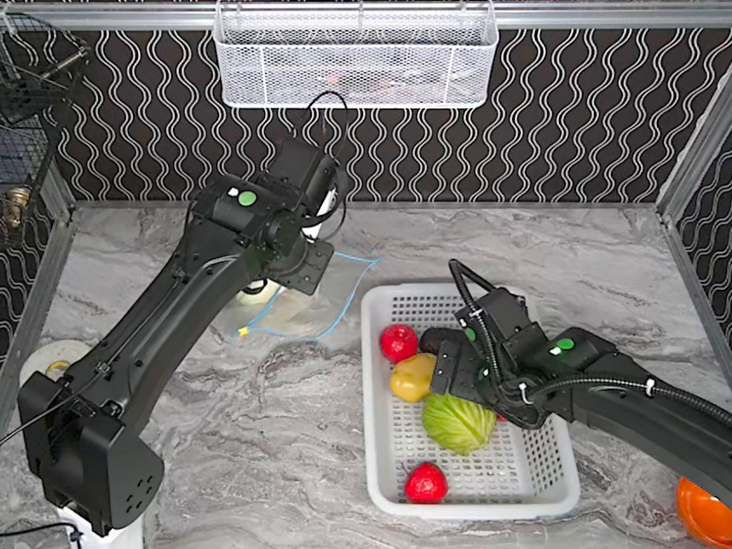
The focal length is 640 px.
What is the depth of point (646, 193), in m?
1.252
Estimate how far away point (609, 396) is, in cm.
55.4
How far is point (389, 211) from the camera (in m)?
1.230
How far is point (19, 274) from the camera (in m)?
1.126
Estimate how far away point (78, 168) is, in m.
1.208
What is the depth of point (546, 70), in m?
1.053
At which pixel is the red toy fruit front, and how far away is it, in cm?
(425, 483), 83.1 cm
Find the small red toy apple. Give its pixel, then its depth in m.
(400, 343), 0.971 m
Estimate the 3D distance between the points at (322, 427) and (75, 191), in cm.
69.8
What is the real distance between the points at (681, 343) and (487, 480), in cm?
42.1
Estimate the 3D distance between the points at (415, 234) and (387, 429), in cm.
40.4
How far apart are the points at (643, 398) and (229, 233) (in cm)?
37.9
